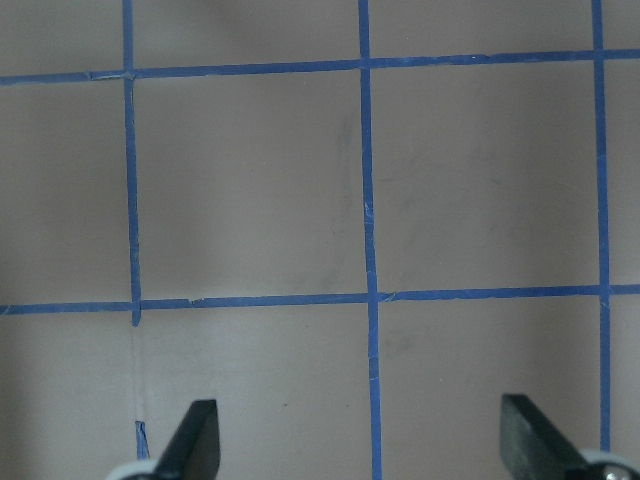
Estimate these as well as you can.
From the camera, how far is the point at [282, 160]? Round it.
Approx. 48 centimetres.
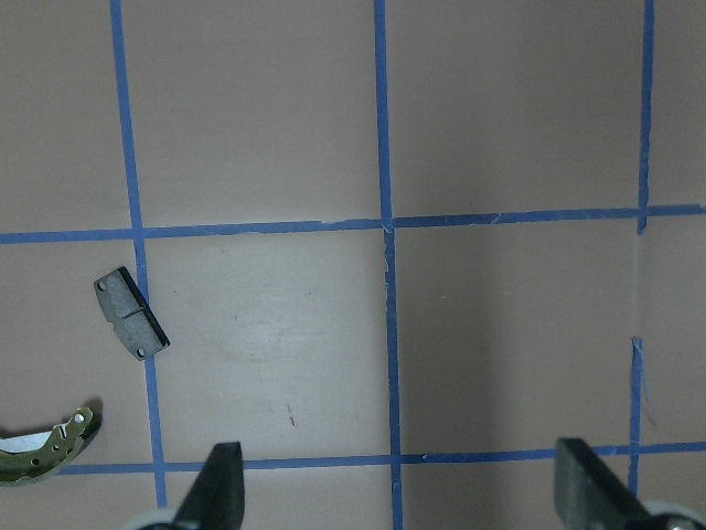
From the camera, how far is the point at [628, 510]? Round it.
Approx. 11 centimetres.
